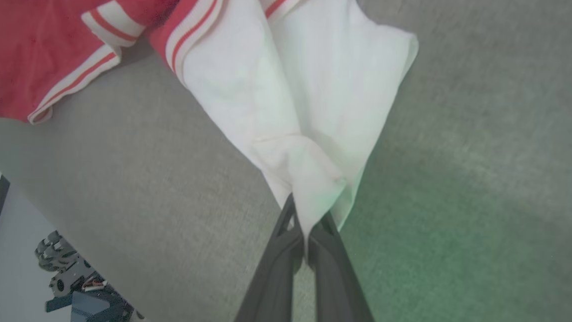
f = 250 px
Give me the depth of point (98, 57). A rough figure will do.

16 cm.

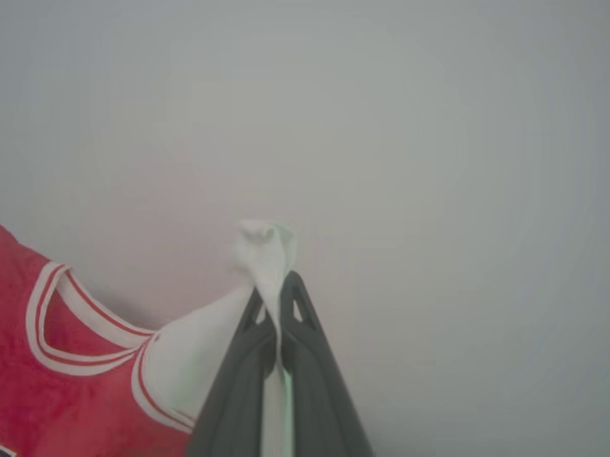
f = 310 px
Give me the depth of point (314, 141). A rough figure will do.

34 cm.

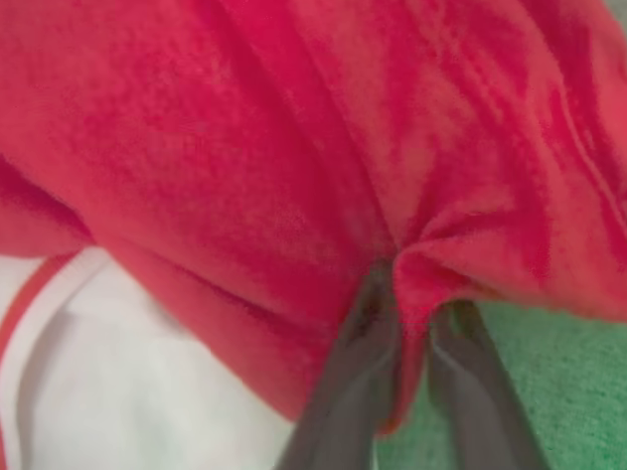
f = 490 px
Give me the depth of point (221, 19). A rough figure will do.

9 cm.

